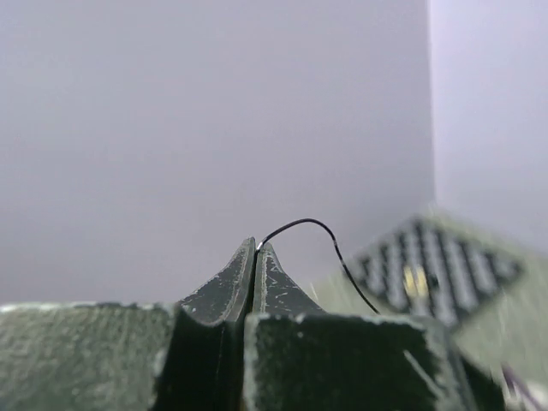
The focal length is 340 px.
| distance from camera to the point at (246,260) | 11.4 cm. |
| direct distance the point at (161,110)–the point at (285,208) | 37.0 cm. |
| farther from camera (the point at (22,58) vs the point at (285,208)) | The point at (285,208). |
